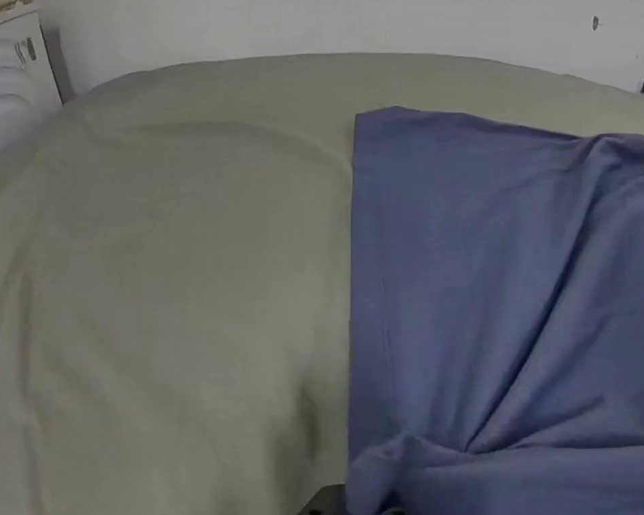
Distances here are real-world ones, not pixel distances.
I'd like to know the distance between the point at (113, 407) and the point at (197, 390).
5.2 centimeters or so.
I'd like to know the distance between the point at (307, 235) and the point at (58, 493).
22.6 centimeters or so.
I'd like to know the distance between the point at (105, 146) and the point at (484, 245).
50.4 centimeters or so.
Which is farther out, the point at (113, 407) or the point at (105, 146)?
I'd go with the point at (105, 146).
